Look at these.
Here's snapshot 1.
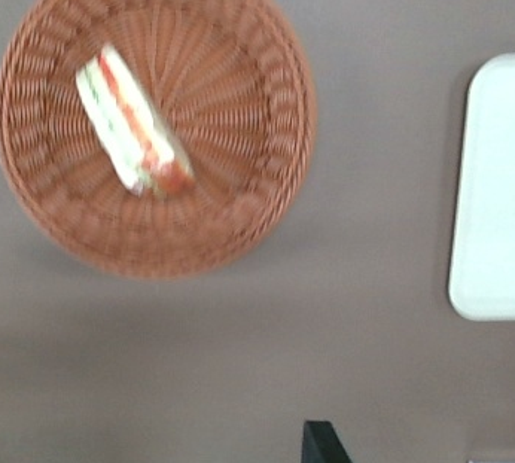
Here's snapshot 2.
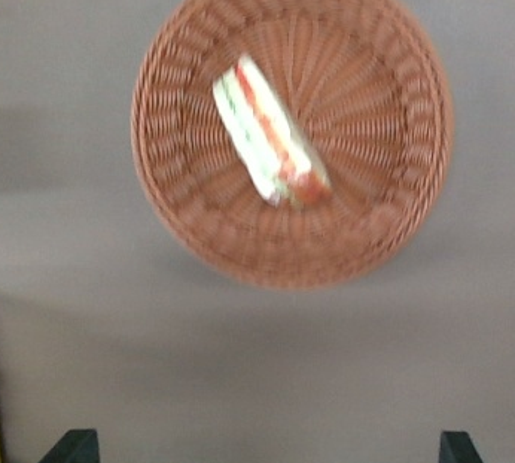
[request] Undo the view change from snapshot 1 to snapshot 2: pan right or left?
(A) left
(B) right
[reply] (B) right
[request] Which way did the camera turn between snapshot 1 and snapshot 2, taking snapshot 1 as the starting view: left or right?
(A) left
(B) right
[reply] (A) left
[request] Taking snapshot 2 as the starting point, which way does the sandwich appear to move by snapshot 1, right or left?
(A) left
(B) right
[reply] (A) left
